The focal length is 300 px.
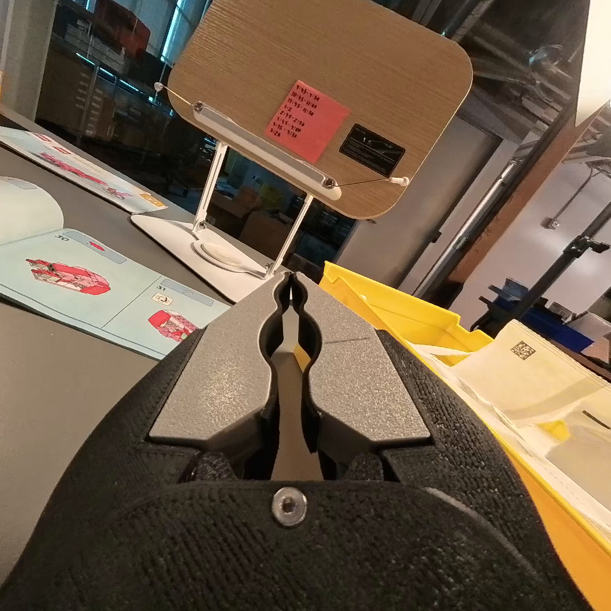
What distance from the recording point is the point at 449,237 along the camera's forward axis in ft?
13.11

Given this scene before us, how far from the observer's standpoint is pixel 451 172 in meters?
3.72

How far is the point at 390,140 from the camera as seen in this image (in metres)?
0.36

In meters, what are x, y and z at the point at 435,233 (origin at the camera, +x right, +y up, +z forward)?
(1.670, 0.941, 3.922)

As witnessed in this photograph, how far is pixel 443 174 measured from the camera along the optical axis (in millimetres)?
3728

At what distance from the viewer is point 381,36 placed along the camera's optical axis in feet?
1.18

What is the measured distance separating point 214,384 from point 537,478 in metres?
0.12

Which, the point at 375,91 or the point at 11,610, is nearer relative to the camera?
the point at 11,610

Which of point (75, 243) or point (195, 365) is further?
point (75, 243)

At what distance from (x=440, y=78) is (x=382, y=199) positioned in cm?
15.8

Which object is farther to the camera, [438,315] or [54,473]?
[438,315]

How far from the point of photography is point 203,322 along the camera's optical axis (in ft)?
0.89

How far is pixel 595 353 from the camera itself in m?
2.02

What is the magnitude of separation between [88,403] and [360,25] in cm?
48.2

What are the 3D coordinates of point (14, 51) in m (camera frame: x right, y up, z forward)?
(-2.409, 2.100, 2.294)

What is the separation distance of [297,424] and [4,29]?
3772 millimetres

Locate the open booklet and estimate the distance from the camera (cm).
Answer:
(54, 272), 21.7 cm

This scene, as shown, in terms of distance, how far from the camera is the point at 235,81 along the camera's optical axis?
369mm
